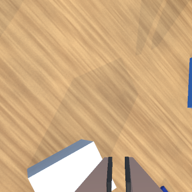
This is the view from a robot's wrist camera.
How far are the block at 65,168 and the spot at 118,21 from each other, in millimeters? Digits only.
125

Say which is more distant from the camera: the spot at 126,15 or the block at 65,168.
spot at 126,15

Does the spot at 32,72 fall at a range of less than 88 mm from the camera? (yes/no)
no

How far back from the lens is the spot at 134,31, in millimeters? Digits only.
216

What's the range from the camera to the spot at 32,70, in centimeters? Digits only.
19.1

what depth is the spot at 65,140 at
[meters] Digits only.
0.191

